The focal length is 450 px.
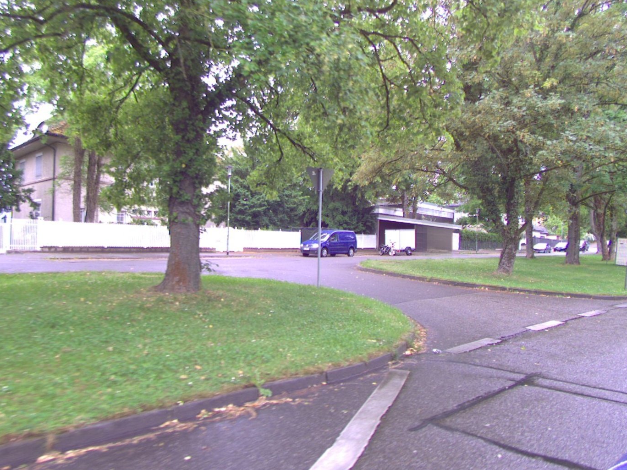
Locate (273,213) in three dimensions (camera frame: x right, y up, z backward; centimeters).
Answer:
(-316, 164, -3575)

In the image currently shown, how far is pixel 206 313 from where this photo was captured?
7.31 m

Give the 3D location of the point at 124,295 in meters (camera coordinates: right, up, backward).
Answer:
(-3.34, -1.02, -7.70)

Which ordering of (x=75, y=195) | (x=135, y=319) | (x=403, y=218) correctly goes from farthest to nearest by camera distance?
(x=403, y=218), (x=75, y=195), (x=135, y=319)

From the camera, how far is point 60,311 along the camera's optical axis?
251 inches

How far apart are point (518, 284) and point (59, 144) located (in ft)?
89.3

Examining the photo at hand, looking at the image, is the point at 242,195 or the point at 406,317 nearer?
the point at 406,317

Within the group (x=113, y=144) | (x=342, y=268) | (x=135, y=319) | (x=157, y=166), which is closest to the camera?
(x=135, y=319)

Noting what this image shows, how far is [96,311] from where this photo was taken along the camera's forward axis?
6555mm

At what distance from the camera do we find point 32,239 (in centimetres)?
2063

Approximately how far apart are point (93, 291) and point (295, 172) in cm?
729

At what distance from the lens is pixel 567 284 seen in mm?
17257

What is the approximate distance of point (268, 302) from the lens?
29.1ft

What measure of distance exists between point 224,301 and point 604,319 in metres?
8.14

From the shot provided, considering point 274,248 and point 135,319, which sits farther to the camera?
point 274,248

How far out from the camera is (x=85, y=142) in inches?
465

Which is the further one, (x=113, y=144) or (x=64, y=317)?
(x=113, y=144)

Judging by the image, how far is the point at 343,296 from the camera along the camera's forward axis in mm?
10463

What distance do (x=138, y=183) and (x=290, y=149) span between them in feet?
14.4

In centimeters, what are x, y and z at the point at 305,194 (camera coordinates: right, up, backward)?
(-78, 360, -4181)

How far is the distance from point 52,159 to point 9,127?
2256 centimetres

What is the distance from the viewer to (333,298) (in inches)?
400

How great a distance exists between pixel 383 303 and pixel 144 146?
5.77 metres
